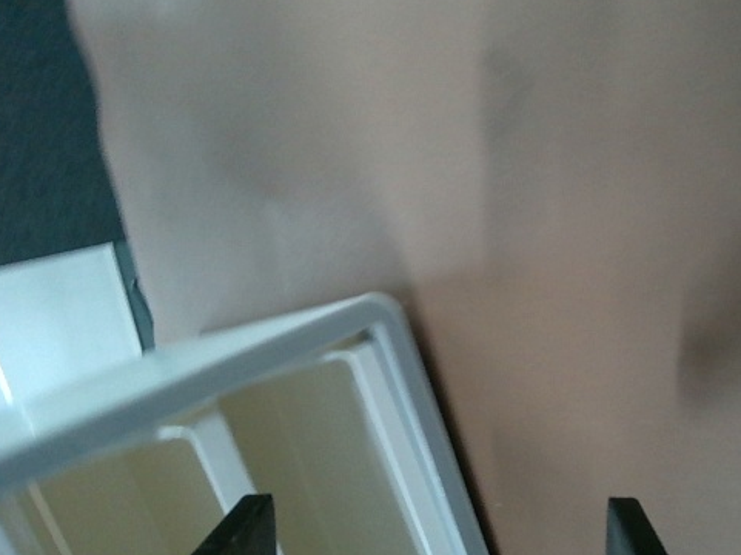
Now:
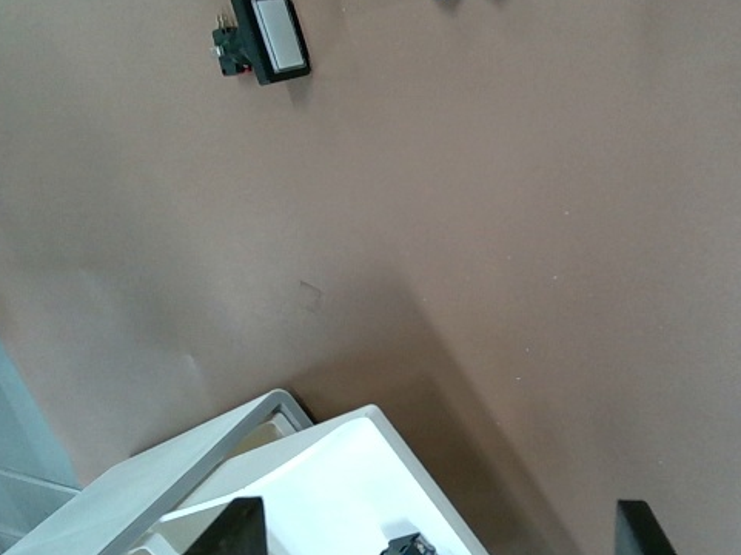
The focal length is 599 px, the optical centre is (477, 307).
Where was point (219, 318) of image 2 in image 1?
[322, 133]
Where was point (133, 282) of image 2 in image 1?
[220, 52]
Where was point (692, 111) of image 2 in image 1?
out of view
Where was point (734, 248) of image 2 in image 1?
out of view
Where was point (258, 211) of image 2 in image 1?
out of view
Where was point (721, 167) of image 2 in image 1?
out of view
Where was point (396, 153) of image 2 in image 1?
out of view
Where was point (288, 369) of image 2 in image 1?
[413, 263]
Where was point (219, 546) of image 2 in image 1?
on the gripper
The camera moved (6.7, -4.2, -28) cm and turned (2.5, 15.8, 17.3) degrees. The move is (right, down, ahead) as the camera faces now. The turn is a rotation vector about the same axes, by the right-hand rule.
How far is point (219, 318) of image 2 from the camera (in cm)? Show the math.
Match in image 1: (322, 133)
Lens distortion: small
Corrected for the turn = (322, 133) rotated by (-2.5, -15.8, -17.3) degrees = (83, 227)
Parallax in x = 83 - 219 = -136 px
Pixels from centre = 83 - 477 = -394 px
Depth = (focal length · move right - pixels from centre · move ahead) / parallax = (599 · 6.7 - (-394) · (-28)) / (-136) = (4013.3 - 11032) / (-136) = -7018.7 / (-136) = 51.6 cm
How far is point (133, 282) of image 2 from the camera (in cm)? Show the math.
Match in image 1: (220, 52)
Lens distortion: small
Corrected for the turn = (220, 52) rotated by (-2.5, -15.8, -17.3) degrees = (-78, 166)
Parallax in x = -78 - 133 = -211 px
Pixels from centre = -78 - 477 = -555 px
Depth = (focal length · move right - pixels from centre · move ahead) / parallax = (599 · 6.7 - (-555) · (-28)) / (-211) = (4013.3 - 15540) / (-211) = -11526.7 / (-211) = 54.6 cm
